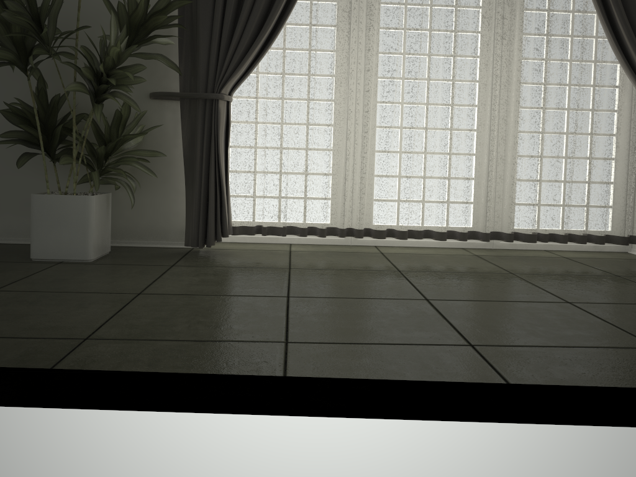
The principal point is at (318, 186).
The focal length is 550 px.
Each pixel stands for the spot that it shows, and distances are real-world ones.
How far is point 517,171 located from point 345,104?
1.17 metres

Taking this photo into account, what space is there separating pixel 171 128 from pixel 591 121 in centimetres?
267

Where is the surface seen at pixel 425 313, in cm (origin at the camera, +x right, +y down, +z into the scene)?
(41, 49, 210)

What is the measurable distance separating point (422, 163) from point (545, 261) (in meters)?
0.96

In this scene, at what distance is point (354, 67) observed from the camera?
11.3 ft

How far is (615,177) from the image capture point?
358 centimetres

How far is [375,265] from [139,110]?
5.12 ft

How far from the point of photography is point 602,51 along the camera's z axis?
3.47 metres

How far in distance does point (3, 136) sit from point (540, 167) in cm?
316

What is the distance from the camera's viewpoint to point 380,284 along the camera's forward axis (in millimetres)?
2595

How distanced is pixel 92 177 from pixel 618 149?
3.24 meters

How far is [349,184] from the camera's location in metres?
3.50

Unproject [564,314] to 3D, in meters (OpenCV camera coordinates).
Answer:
(0.97, 0.50, 2.15)

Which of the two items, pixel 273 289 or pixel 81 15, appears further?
pixel 81 15

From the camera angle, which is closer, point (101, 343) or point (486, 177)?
point (101, 343)

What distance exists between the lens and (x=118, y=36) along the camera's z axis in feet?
9.28

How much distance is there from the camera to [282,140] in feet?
11.3

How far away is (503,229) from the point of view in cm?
355

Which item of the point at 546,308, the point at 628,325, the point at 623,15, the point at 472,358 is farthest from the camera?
the point at 623,15

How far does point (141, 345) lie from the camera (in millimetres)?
1645

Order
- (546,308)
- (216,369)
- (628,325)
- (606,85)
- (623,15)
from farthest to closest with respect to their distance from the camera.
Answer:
(606,85)
(623,15)
(546,308)
(628,325)
(216,369)

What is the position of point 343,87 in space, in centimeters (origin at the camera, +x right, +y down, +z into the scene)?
(16, -63, 349)
